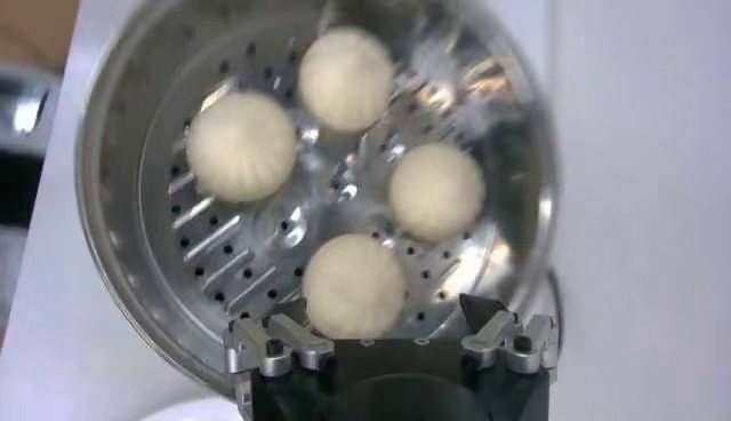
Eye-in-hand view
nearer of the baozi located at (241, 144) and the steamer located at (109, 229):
The steamer
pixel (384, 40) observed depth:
31.9 cm
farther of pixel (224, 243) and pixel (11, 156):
Pixel (11, 156)
